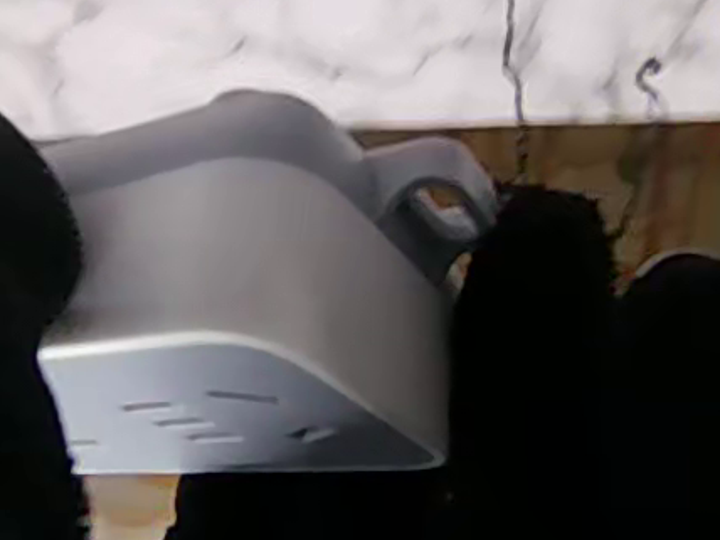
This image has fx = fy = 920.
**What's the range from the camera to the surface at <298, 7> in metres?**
roughly 0.312 meters

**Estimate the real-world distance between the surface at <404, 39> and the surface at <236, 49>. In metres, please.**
roughly 0.061 meters

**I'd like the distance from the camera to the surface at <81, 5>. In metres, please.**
roughly 0.316 meters

